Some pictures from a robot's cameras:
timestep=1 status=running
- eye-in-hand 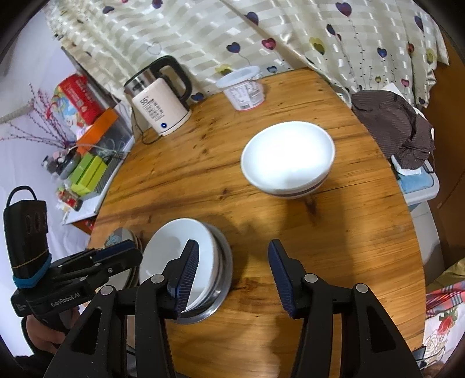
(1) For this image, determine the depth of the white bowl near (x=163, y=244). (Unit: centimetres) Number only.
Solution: 20.6
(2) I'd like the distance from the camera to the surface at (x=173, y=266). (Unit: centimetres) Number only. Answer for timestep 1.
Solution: 8.7
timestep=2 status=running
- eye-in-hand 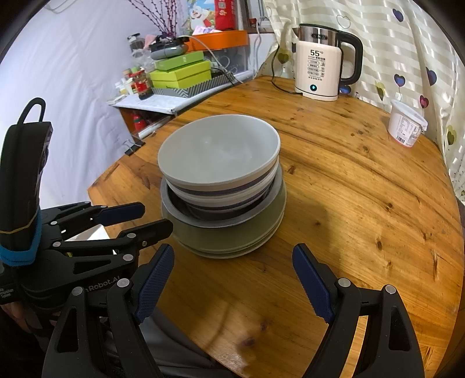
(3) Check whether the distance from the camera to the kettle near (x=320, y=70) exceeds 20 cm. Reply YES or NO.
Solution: YES.
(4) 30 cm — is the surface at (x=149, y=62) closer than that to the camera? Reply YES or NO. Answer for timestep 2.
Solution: NO.
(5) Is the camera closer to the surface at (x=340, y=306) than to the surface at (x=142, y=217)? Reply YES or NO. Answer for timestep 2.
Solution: YES.
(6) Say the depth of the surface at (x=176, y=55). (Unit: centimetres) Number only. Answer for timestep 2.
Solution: 48.2
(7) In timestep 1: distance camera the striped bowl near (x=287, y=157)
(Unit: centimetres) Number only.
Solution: 23.2
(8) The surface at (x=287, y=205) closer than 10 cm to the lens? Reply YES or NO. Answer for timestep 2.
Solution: NO.
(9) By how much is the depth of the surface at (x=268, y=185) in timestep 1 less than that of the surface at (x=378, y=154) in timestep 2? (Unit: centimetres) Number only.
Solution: 8.4
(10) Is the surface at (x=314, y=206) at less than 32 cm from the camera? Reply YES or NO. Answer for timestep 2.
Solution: YES.
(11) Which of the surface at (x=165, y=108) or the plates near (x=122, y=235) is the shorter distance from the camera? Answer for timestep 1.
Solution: plates near (x=122, y=235)
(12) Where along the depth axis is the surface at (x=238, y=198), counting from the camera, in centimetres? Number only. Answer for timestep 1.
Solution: 26.9
